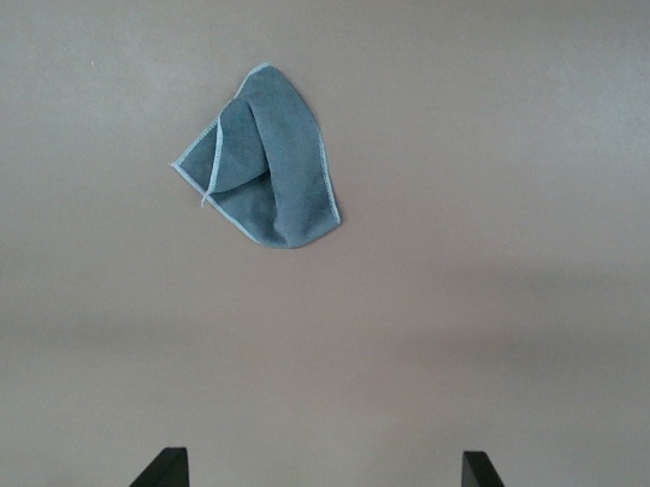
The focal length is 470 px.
Prompt: Checking alignment with the dark grey towel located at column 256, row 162: does the arm go left or right?
Response: Left

Prompt: If I want the jaws centered on the dark grey towel vertically in the wrist view, how far up or down do I go?
Response: Up by 16.0 cm

